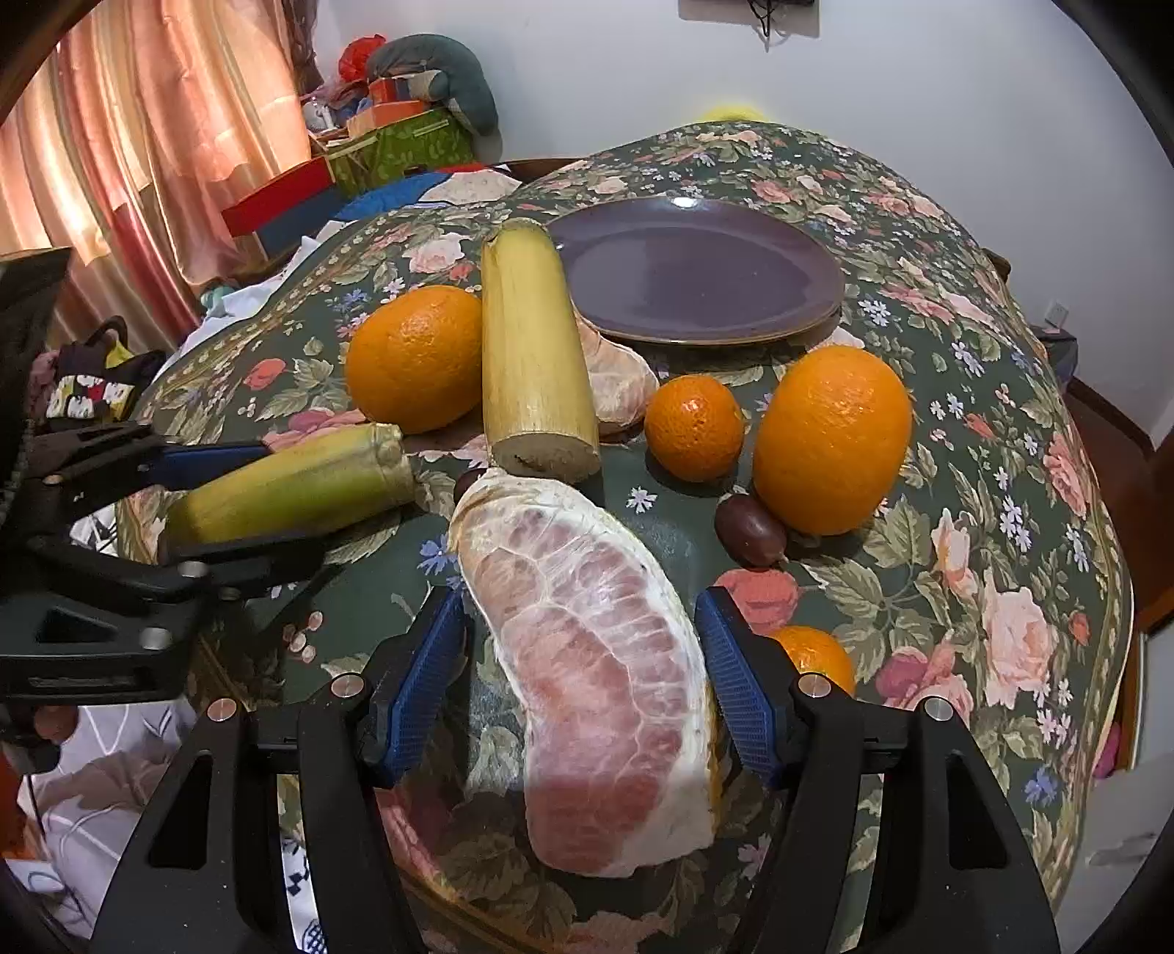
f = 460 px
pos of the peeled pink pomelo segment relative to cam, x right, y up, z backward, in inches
(0.2, -1.6, -4.0)
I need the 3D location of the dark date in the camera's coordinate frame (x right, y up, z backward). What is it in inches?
(2.2, -0.5, -5.4)
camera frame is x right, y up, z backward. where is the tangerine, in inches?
(1.5, 0.8, -5.6)
